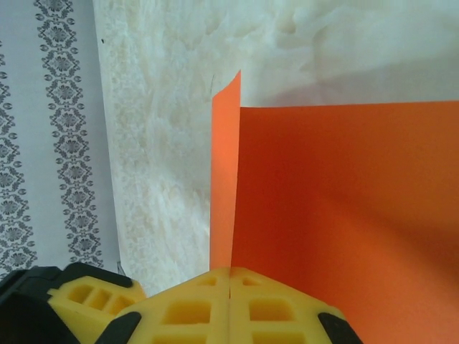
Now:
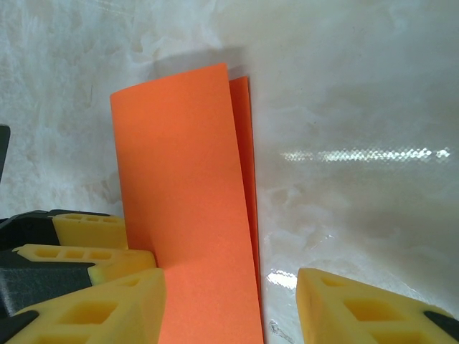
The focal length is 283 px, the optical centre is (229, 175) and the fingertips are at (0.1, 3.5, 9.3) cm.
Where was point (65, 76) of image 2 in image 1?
[182, 62]
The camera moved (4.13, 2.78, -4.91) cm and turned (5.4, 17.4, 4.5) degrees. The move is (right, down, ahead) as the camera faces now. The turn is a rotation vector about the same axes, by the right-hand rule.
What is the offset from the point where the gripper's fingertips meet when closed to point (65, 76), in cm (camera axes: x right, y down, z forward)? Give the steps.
In image 1: (182, 62)
Lens distortion: small, but there's too little parallax to triangulate reliably
Estimated depth ≈ 26.2 cm
Right of the camera ≈ -15.4 cm
Down from the camera ≈ -9.3 cm
Offset = (right, down, depth) - fingertips = (-15.4, -9.3, 26.2) - (0.1, 3.5, 9.3) = (-15.5, -12.8, 16.9) cm
Between the fingers? no
